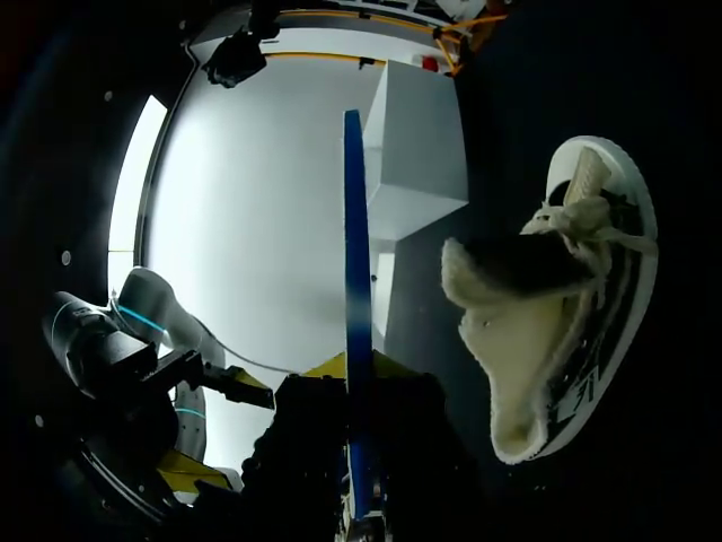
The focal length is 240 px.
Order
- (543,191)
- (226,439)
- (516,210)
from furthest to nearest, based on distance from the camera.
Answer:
1. (226,439)
2. (516,210)
3. (543,191)

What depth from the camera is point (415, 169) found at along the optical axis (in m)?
0.32

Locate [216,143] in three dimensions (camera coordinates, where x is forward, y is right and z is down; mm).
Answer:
(1384, -1116, -947)

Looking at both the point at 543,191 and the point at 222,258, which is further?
the point at 222,258

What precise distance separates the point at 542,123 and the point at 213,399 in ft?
6.90

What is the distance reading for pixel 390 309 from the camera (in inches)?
27.64

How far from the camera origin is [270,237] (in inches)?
57.10

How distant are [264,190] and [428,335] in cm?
143.0

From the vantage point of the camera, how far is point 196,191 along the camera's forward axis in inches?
54.17

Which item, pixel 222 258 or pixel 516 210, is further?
pixel 222 258

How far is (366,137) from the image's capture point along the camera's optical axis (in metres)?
0.63

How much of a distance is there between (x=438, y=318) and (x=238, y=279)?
4.603 feet

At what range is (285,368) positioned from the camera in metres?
1.47

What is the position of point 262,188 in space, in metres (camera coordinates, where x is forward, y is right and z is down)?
(1.436, -0.672, -0.538)

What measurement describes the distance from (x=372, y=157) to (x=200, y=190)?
141.4cm

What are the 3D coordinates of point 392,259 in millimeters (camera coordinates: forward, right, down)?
(1281, 158, -50)

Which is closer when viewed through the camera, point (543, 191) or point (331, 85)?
point (543, 191)

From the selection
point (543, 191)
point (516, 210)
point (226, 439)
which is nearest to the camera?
point (543, 191)

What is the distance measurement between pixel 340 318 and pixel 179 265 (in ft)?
4.09

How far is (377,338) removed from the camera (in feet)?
5.20

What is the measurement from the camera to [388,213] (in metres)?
0.44

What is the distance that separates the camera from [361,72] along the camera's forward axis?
59.52 inches

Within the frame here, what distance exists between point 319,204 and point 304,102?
2.859ft
